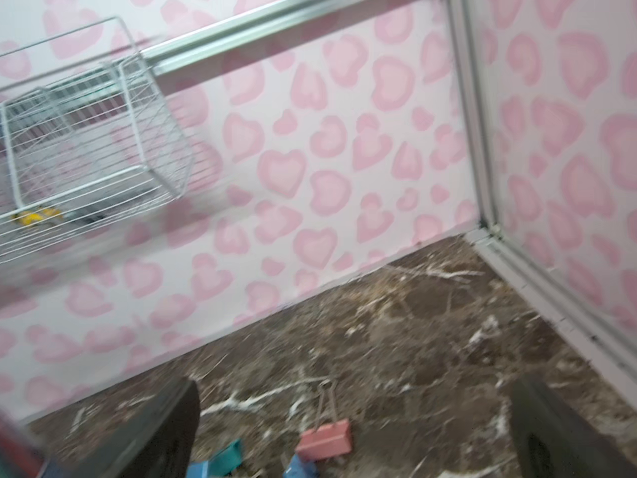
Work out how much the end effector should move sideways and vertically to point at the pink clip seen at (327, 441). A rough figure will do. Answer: It needs 22 mm left and 251 mm down.
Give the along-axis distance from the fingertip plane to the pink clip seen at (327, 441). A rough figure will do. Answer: 133 mm forward.
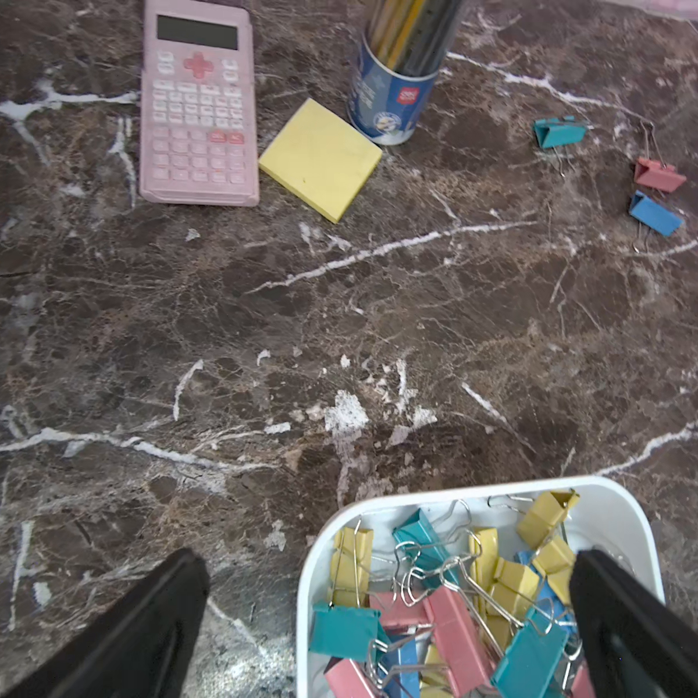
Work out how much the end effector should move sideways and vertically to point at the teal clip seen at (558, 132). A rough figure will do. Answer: It needs 171 mm right and 92 mm up.
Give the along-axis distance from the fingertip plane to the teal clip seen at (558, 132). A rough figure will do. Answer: 379 mm forward.
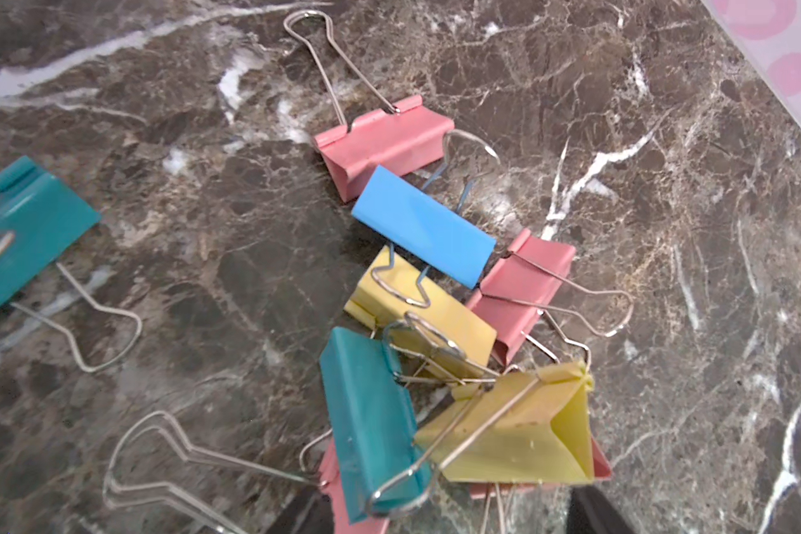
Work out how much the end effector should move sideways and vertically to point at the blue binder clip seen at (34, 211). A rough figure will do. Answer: It needs 118 mm left and 47 mm up.
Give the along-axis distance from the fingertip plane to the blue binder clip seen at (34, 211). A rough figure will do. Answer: 52 mm forward.
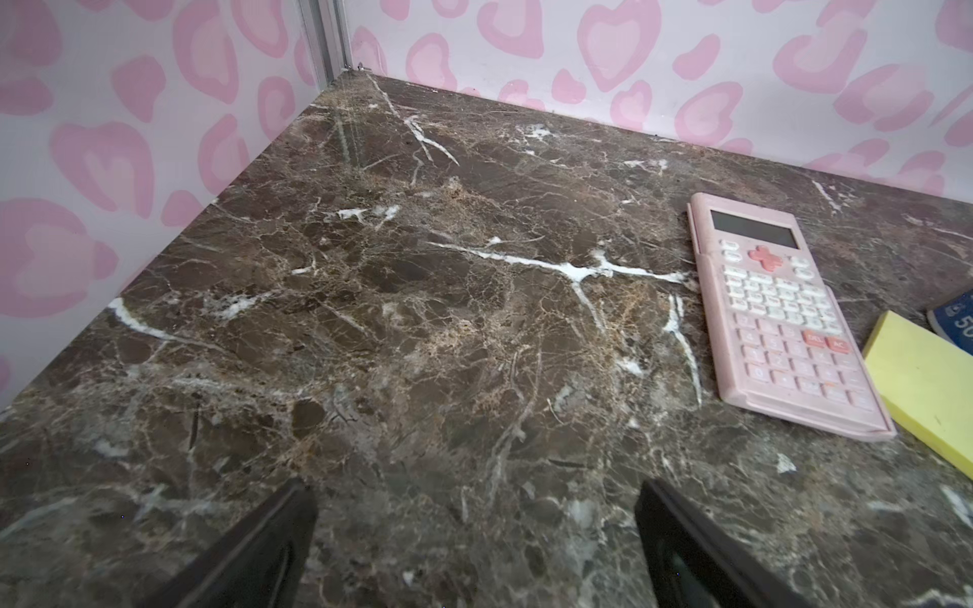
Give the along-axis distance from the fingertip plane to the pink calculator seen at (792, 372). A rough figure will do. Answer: 86 mm forward.
